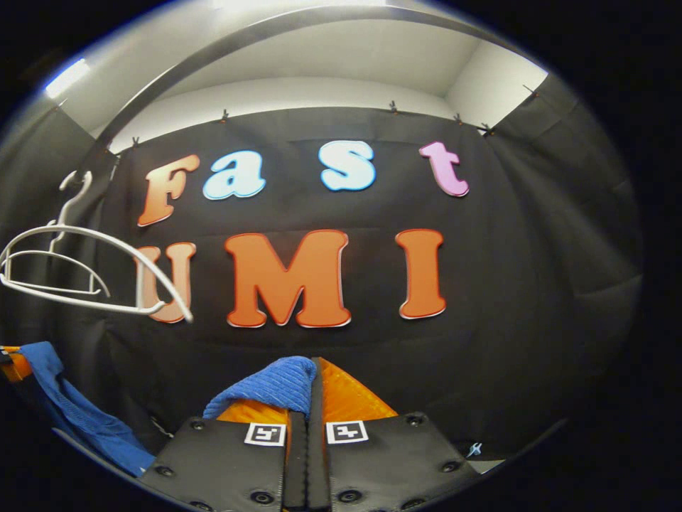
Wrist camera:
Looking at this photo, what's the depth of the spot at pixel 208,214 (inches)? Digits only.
27.2
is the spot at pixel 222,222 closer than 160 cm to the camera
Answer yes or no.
yes
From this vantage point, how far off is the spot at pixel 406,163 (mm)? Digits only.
770
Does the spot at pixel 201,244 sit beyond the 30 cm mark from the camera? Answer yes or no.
yes
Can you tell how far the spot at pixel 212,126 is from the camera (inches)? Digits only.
31.2
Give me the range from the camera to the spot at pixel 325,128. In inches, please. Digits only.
31.5
